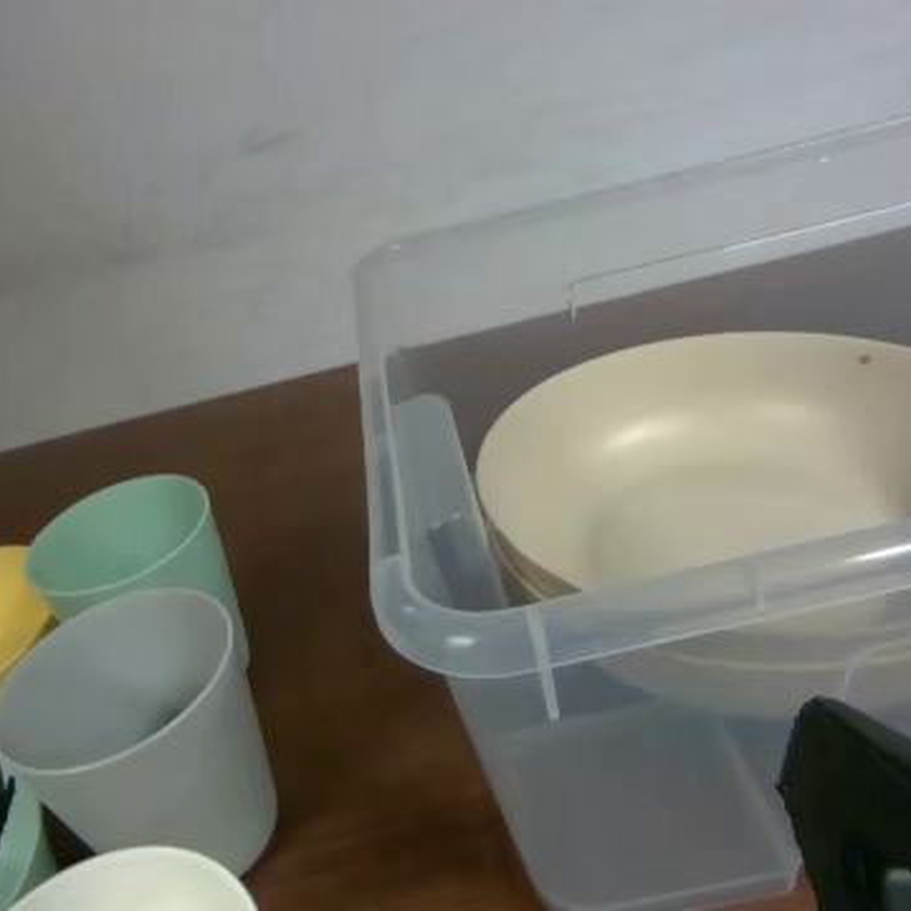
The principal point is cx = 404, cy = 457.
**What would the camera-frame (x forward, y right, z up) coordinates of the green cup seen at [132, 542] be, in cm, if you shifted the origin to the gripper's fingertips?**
(26.7, -11.8, -0.4)

